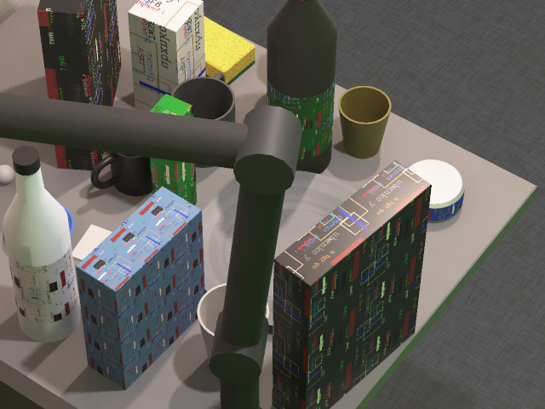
camera-to-box at pixel (348,290) distance (metres) ... 1.94
camera-to-cup at pixel (364,120) distance (metres) ... 2.37
camera-to-surface at (65,304) distance (metres) ... 2.11
